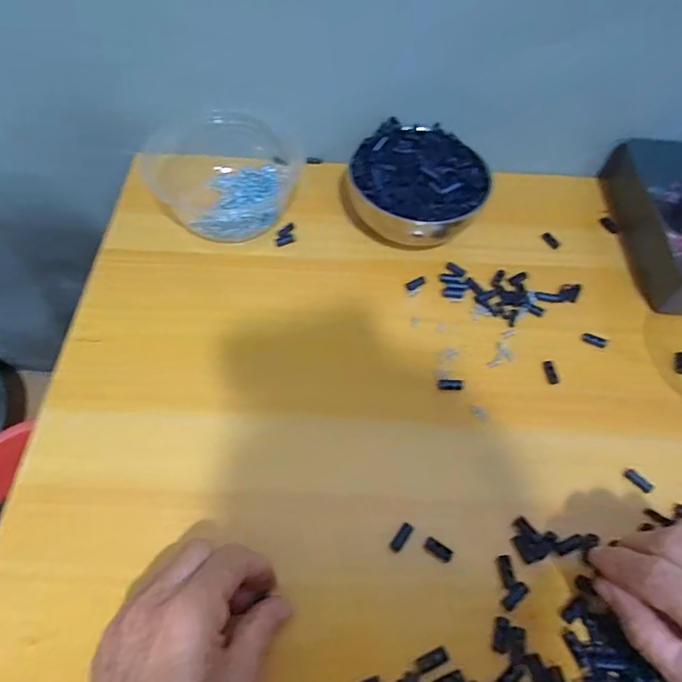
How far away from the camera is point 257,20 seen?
0.660m

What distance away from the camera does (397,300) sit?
16.77 inches

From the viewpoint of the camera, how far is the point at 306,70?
69.0cm

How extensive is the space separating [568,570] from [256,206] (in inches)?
14.76

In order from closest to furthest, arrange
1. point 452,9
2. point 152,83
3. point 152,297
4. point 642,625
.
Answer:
point 642,625
point 152,297
point 452,9
point 152,83

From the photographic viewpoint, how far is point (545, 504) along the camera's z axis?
1.126ft

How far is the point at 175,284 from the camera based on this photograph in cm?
41.7

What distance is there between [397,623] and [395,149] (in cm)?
37.5

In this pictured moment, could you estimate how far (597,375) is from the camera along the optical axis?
15.80 inches

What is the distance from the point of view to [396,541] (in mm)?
321

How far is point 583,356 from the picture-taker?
40.8cm

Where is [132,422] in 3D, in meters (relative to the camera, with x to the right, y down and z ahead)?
(-0.147, 0.057, 0.353)

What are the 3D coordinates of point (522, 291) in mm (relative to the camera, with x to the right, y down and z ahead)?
(158, -44, 439)

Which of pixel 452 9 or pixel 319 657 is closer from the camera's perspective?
pixel 319 657

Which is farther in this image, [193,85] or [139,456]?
[193,85]

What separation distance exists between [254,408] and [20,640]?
187 mm

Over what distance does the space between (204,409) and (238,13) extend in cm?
56.1

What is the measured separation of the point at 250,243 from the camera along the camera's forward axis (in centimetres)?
45.1

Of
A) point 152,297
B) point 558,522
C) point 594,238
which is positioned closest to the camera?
point 558,522

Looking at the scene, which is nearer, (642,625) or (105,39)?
(642,625)

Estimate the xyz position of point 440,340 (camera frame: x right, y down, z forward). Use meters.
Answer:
(0.081, 0.000, 0.408)

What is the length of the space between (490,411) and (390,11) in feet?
1.713

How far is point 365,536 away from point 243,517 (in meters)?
0.080
